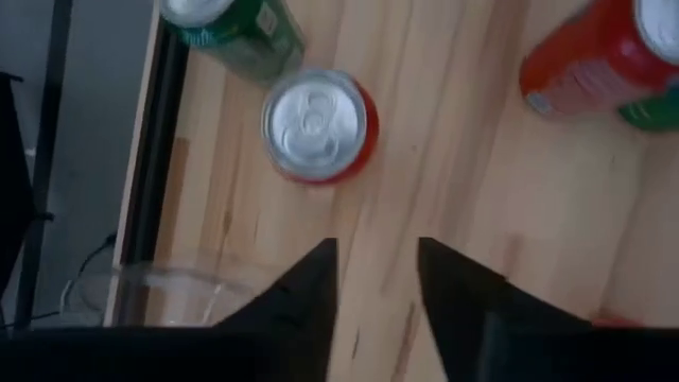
Input: Working left-to-right across the frame, which of the silver-topped pale can seen at (319, 115) and the red can seen at (602, 64) gets handled last, the silver-topped pale can seen at (319, 115) or the red can seen at (602, 64)?
Output: The red can
Input: Asked which side of the green can seen at (244, 31) the red can seen at (602, 64) is on, which answer would be the truth, right or left?
Output: Right
